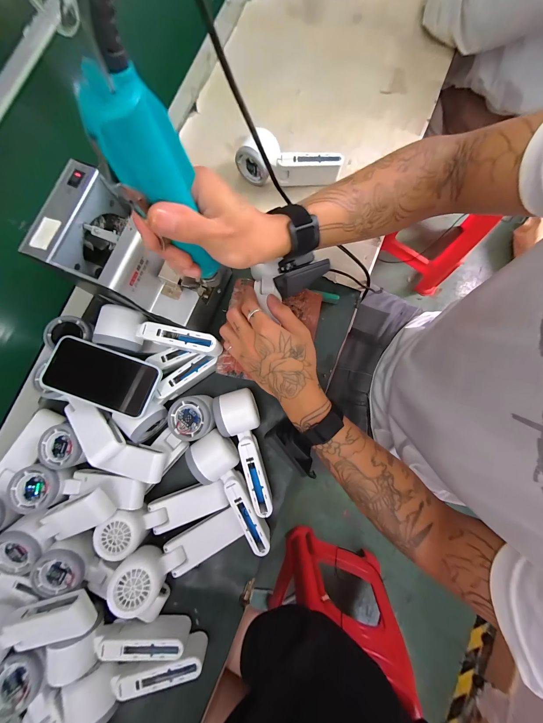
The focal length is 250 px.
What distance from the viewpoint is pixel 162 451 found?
351 mm

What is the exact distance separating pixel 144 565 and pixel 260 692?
0.29m

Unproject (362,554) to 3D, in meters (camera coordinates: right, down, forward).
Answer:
(0.340, 0.719, 0.946)

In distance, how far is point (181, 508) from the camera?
35.6 centimetres

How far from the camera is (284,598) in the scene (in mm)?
925

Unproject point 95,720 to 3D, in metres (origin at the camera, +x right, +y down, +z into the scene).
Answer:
(-0.198, 0.404, 0.287)

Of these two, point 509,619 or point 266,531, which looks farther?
point 266,531

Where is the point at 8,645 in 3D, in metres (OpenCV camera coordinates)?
(-0.304, 0.329, 0.295)

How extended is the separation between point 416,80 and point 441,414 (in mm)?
592

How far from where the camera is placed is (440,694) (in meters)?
0.90

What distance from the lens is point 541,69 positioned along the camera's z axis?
1.534 feet

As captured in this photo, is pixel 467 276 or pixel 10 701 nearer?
pixel 10 701

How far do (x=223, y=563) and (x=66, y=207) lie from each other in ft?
1.56

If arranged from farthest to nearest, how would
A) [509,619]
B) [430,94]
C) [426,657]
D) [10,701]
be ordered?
[426,657]
[430,94]
[10,701]
[509,619]

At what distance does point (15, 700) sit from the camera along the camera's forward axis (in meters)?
0.29

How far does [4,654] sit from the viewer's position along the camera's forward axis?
0.982 ft

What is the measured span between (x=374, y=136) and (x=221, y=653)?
0.83m

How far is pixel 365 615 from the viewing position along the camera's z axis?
0.91 metres

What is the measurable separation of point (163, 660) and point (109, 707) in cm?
7.2

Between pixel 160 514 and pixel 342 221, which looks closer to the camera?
pixel 342 221

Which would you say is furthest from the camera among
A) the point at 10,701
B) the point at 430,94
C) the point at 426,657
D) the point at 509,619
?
the point at 426,657

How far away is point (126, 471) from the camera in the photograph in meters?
0.33

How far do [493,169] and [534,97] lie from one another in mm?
519
